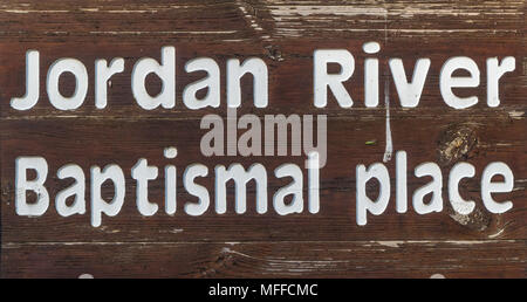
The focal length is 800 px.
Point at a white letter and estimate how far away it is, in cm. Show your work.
Position in the image: (371, 75)
Opposite edges: (370, 105), (371, 42)
Size in the image = √((371 - 370)² + (105 - 42)²) = 63 px
Physical size ≈ 10.0 cm
Distance = focal length × physical size / size in the image = 800 × 10.0 / 63 = 127.0 cm
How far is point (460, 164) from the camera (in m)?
1.256
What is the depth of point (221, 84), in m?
1.257
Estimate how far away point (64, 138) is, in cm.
125.2
